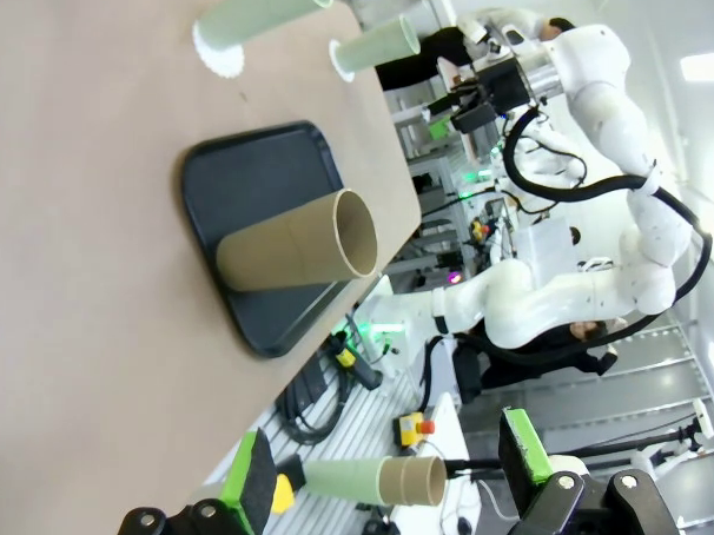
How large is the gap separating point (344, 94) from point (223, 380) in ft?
1.915

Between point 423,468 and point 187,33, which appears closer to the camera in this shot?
point 187,33

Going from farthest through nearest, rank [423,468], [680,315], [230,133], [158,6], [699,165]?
[680,315] → [699,165] → [423,468] → [230,133] → [158,6]

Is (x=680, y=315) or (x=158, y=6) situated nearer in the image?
(x=158, y=6)

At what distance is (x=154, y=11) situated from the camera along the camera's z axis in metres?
0.372

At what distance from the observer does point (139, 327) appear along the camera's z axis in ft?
1.107

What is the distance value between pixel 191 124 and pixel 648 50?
4.289 meters

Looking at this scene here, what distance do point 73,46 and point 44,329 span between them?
0.807 feet

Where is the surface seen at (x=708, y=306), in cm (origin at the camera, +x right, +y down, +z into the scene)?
(312.5, 31.1, 286.1)

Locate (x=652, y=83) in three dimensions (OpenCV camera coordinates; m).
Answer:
(2.767, -1.794, 3.087)

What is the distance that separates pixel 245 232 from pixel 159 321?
0.123 metres

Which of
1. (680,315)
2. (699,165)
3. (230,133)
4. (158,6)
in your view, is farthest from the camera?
(680,315)

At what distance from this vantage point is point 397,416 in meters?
1.051

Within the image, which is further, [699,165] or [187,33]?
[699,165]

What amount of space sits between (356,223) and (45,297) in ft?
0.943

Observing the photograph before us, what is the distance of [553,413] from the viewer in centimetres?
328.0

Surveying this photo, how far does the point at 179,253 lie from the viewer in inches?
15.35

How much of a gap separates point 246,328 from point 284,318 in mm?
79

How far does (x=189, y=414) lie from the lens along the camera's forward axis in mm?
365

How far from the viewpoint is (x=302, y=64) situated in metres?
0.646

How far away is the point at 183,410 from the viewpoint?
1.182 ft

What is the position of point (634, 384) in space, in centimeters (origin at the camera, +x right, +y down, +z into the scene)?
(250.6, 103.8, 317.6)

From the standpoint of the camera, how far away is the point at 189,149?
417 millimetres
